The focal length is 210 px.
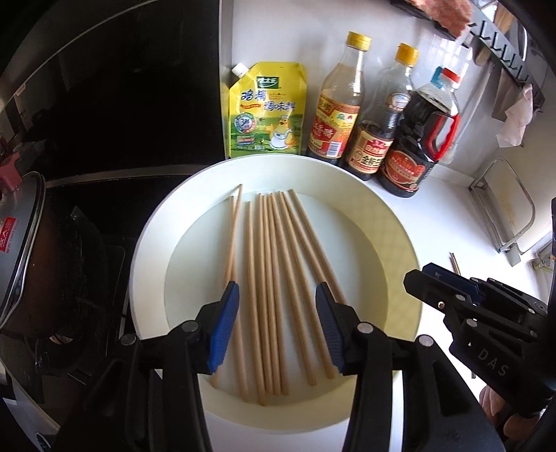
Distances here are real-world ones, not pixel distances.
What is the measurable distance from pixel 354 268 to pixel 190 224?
20.9 centimetres

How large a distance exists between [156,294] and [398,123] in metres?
0.418

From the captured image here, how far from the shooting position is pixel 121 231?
0.260 m

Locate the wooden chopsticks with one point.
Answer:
(267, 278)

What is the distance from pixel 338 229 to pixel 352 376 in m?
0.181

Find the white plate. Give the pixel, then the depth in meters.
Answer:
[399, 229], 0.218 meters

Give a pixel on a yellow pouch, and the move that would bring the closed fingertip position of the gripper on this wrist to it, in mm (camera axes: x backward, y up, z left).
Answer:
(265,109), offset (-176, 237, 20)

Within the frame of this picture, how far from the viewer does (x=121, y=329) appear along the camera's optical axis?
0.188m

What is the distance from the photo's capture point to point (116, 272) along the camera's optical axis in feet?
0.736

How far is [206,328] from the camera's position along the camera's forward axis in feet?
0.254

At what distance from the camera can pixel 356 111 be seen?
0.255 m

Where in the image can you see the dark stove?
[87,243]

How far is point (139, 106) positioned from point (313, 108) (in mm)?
279

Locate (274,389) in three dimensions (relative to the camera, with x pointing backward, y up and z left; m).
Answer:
(-0.164, -0.151, 0.004)

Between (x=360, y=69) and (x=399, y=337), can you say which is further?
(x=360, y=69)

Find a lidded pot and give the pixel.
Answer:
[20,243]

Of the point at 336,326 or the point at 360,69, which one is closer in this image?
the point at 336,326

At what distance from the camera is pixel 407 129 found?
271 mm

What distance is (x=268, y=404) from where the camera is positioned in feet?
0.502

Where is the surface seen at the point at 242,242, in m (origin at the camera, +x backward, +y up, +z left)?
(-0.246, -0.011, 0.041)

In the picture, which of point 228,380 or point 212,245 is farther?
point 212,245

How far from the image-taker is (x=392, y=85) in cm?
21.0
